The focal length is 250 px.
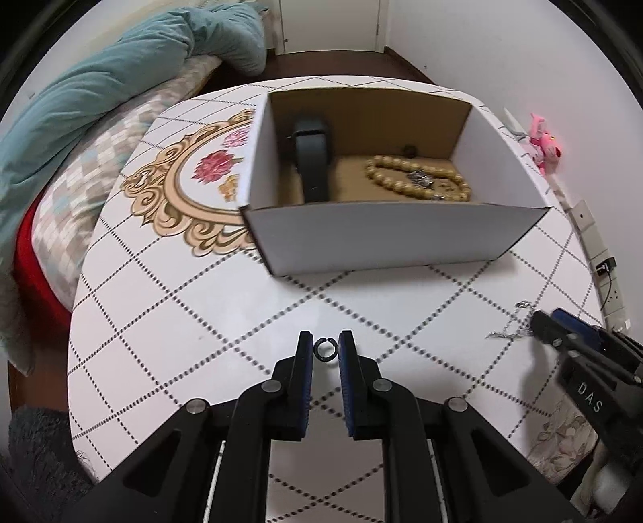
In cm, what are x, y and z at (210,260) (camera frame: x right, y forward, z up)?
(-8.3, 16.7, 0.9)

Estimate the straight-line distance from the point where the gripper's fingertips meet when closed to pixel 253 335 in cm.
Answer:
4.6

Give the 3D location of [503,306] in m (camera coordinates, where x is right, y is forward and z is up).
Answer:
(0.136, 0.150, -0.025)

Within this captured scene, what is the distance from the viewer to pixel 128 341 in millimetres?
140

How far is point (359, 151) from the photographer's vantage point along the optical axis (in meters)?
0.202

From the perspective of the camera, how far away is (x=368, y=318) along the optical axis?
15.0 centimetres

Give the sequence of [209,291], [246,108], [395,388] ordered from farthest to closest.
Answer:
[246,108] → [209,291] → [395,388]

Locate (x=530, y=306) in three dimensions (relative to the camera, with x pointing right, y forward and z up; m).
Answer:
(0.169, 0.149, -0.028)

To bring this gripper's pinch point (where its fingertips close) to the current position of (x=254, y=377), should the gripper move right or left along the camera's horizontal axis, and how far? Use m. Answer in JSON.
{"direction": "left", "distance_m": 0.041}

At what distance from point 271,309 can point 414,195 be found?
142 millimetres

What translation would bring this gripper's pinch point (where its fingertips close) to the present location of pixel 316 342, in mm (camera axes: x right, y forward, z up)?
(-4, 11, -7)

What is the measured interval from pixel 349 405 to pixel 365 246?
0.276 ft

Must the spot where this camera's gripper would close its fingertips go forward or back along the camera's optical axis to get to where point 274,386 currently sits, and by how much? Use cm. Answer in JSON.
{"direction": "back", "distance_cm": 5.2}

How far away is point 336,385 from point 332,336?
30 millimetres

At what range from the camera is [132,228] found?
183mm

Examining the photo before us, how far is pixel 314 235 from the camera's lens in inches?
4.71

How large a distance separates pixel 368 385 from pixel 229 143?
0.257 m

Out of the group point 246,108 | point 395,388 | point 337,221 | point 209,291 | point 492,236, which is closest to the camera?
point 395,388

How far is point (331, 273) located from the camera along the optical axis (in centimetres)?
16.2

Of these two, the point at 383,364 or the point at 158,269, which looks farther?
the point at 158,269

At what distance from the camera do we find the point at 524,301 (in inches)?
5.93

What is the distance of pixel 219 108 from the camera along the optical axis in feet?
0.865

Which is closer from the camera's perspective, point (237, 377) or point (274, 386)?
point (274, 386)

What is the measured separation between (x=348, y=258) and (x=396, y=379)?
0.260 ft

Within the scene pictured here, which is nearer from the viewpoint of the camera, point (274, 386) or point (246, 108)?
point (274, 386)

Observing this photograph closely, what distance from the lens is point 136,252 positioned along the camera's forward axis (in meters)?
0.171

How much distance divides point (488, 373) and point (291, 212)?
0.526ft
